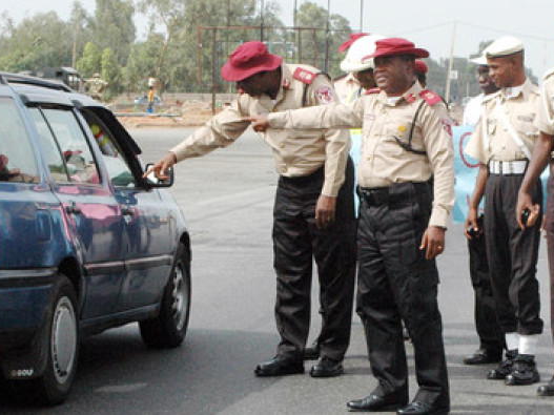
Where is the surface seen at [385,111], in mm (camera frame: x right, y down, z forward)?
(529, -467, 6473)

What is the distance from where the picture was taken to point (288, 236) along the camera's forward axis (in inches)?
303

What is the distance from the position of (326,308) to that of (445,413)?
1.52m

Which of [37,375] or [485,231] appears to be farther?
[485,231]

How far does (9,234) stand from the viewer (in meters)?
6.01

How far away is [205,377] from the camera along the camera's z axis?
7.43m

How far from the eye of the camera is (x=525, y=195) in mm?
7047

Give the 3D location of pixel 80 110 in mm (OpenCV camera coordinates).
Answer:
(-1126, -554, 7655)

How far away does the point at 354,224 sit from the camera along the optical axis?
25.5ft

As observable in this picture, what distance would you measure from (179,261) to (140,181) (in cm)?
80

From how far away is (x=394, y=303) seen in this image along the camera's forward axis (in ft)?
21.5

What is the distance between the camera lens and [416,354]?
20.9 feet

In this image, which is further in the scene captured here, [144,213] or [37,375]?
[144,213]

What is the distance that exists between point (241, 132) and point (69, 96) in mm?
992

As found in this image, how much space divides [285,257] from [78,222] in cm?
148

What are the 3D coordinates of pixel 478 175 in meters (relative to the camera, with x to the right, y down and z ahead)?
(1.17, -0.18, 7.65)

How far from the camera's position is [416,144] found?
21.1 ft

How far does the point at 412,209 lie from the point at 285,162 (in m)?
1.44

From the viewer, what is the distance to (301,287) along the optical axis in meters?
7.71

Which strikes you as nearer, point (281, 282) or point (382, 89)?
point (382, 89)

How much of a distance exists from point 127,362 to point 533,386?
7.84 feet
